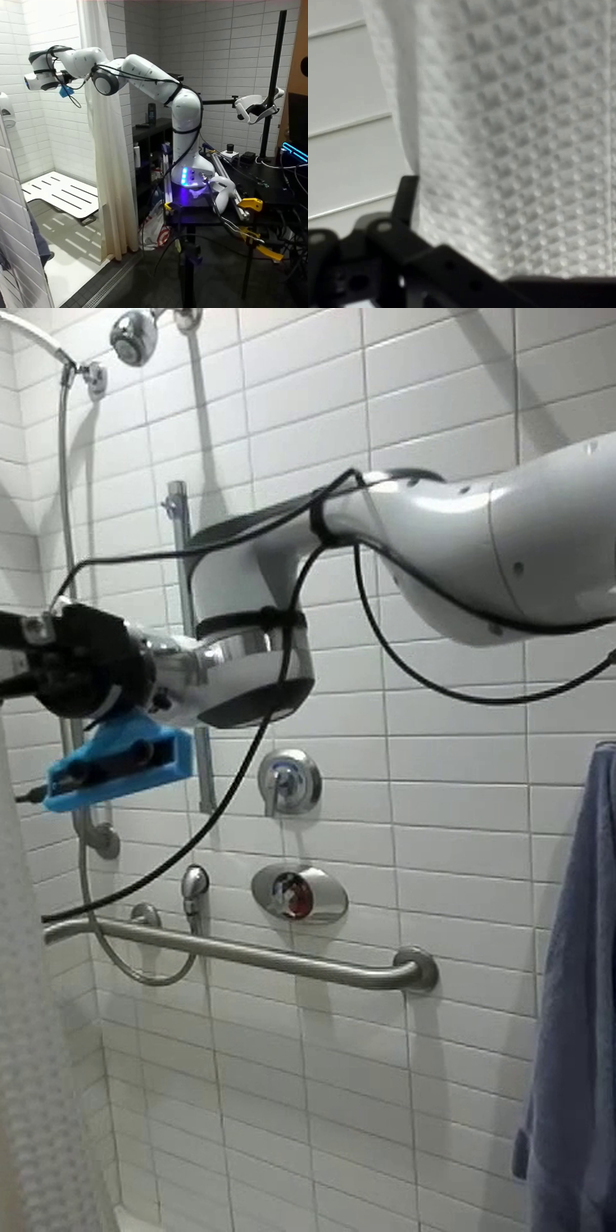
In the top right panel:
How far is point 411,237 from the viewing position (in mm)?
108

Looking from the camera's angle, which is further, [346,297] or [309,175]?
[309,175]

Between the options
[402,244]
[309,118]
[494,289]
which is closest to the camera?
[494,289]

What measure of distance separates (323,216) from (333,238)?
23.8 centimetres

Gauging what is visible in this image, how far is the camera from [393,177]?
0.320m

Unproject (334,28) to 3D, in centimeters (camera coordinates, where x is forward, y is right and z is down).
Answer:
(26.4, -9.3, -9.1)

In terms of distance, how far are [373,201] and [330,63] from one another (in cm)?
12.3

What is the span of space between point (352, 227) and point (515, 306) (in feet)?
0.925

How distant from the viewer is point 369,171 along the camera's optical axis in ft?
1.029

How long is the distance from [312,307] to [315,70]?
22.7 centimetres

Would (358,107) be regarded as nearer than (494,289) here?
No

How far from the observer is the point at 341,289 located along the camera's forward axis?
0.109 metres

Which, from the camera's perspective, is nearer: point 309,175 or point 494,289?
point 494,289

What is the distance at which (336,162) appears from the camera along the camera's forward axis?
30.5 centimetres

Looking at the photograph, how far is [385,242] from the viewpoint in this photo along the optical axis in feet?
0.344

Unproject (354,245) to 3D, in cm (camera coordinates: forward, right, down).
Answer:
(11.0, -3.2, 2.8)

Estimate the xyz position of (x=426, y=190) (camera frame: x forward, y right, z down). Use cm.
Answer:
(18.4, -1.8, 1.8)

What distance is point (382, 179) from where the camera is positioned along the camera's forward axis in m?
0.319

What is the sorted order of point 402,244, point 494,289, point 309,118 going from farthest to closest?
point 309,118 → point 402,244 → point 494,289

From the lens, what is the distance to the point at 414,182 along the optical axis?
14.5 cm

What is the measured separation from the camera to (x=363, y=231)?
0.384 feet

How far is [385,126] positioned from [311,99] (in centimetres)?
6.0
